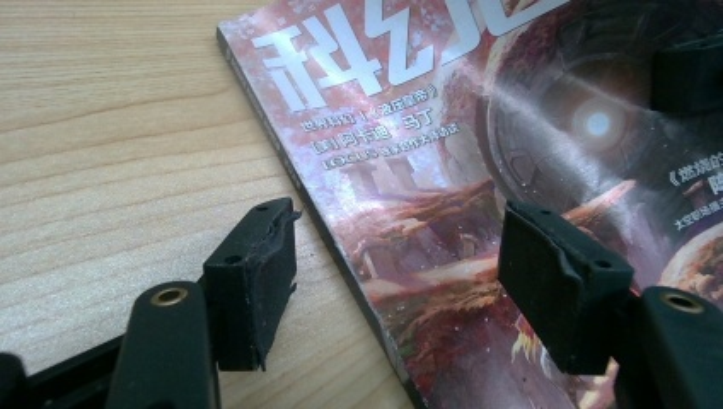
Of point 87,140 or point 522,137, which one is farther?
point 522,137

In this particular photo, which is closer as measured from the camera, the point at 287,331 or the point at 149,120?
the point at 287,331

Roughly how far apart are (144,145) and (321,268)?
6.7cm

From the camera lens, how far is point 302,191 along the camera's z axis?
122mm

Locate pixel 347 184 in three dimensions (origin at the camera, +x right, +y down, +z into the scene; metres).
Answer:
(-0.005, -0.007, 0.126)

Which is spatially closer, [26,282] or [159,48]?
[26,282]

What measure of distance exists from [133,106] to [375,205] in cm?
8.6

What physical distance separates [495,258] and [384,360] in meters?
0.044

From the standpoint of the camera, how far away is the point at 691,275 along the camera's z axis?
116 mm

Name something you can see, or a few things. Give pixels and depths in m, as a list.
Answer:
- magazine (444, 196): 0.125 m

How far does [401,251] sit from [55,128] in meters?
0.110

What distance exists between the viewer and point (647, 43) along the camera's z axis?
0.139 m

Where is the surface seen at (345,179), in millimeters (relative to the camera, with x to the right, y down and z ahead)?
(-6, -9, 127)

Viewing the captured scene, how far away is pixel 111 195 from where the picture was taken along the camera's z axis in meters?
0.103

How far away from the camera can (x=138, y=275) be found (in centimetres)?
9.4

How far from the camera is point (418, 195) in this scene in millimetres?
131

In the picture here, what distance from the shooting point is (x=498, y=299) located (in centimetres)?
10.1

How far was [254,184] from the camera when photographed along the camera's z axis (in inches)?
4.69
